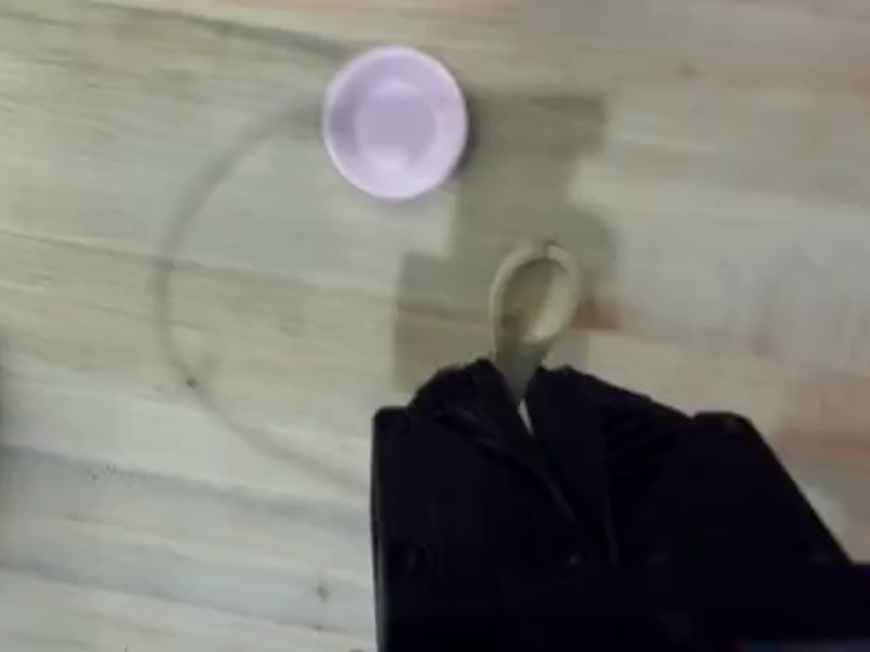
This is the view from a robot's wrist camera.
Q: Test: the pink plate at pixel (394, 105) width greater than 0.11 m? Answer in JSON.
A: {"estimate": false}
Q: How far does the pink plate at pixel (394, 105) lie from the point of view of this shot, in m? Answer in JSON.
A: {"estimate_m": 0.36}
